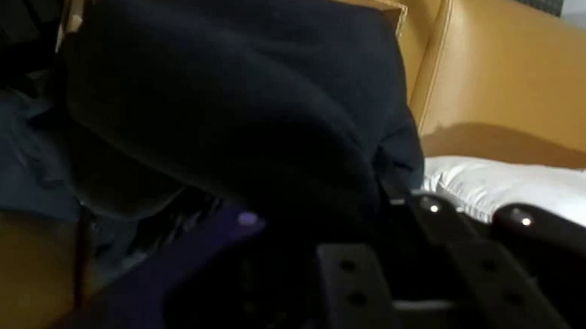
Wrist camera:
**Question:** Depth estimate for the spot at (x=511, y=77), please. Give it in cm. Reply in plain English.
**Answer:** Roughly 112.8 centimeters.

**Question:** Estimate the distance from the camera to the spot at (x=486, y=35). Give it in cm. Reply in plain English.
**Answer:** 108.6 centimeters or so.

**Question:** Which is farther out, the spot at (x=221, y=243) or the spot at (x=7, y=235)? Reply in plain English.
**Answer:** Looks like the spot at (x=7, y=235).

**Question:** distance camera the spot at (x=469, y=248)
Give it in cm. Reply in plain English.
**Answer:** Roughly 10.9 centimeters from the viewpoint.

**Question:** Where along the depth axis is the spot at (x=557, y=147), counting from the camera, in cm? Reply in plain English.
**Answer:** About 121.6 centimeters from the camera.

**Question:** What's the camera's distance to the spot at (x=488, y=176), in cm? Reply in plain English.
**Answer:** It's about 94.1 centimeters away.

**Question:** Kindly provide the distance between the spot at (x=486, y=35) and the spot at (x=488, y=176). Give it in cm. Reply in plain English.
**Answer:** ~31.1 centimeters

**Question:** How far is it from the spot at (x=7, y=235) over to the spot at (x=221, y=243), in cm? Reply in plain English.
**Answer:** About 55.5 centimeters.

